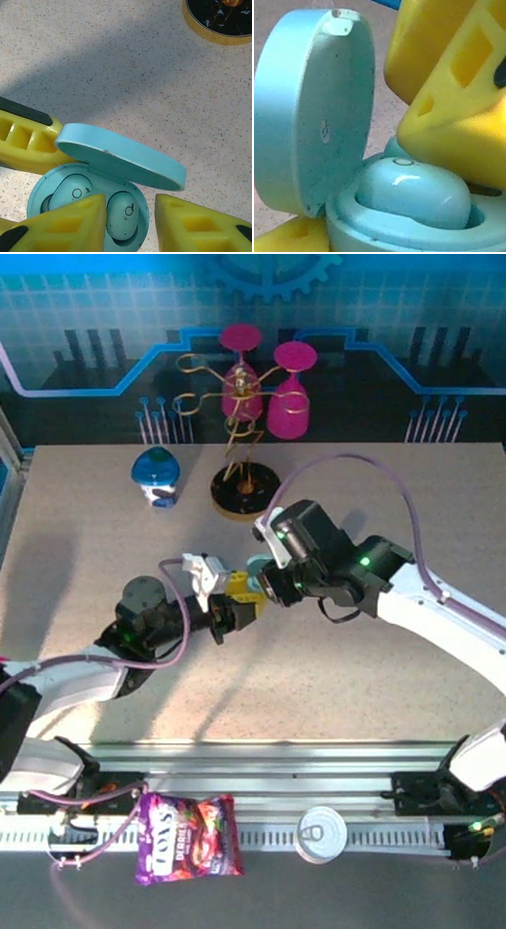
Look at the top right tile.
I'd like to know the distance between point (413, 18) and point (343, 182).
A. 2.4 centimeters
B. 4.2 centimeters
B
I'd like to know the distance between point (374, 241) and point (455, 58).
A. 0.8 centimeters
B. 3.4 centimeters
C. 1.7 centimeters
B
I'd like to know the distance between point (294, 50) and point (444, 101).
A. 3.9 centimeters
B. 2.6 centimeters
B
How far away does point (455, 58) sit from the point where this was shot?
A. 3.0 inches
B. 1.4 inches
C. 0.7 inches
A
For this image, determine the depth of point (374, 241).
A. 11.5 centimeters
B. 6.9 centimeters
B
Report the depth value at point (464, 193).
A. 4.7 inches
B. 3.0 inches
B
